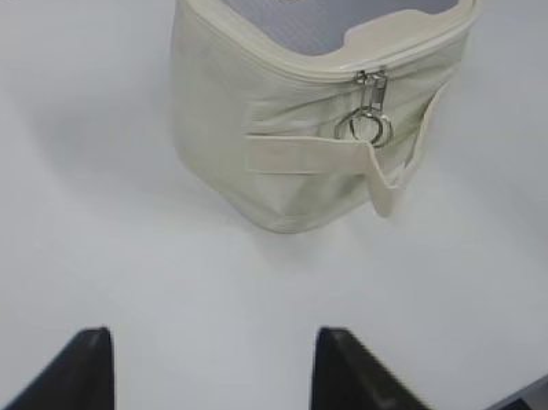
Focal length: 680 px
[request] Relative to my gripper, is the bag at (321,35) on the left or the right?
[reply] Right
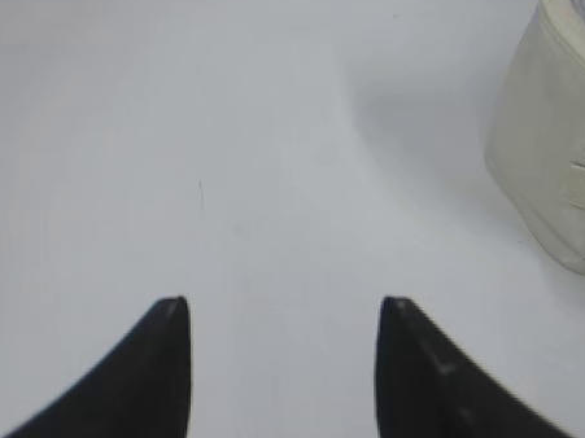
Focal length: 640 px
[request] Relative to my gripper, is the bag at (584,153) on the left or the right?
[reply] Right
